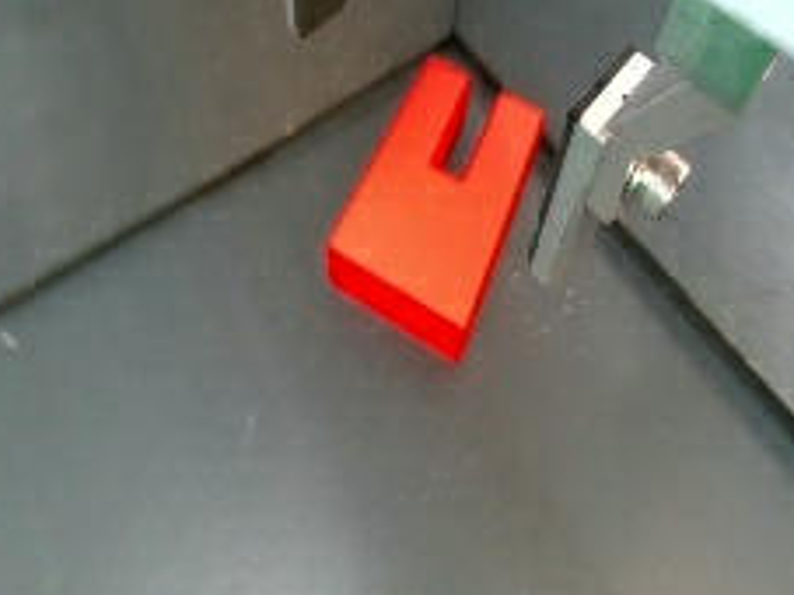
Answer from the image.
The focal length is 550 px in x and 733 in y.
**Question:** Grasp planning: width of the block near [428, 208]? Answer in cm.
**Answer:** About 6.3 cm

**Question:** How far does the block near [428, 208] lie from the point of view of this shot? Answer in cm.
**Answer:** About 23.6 cm

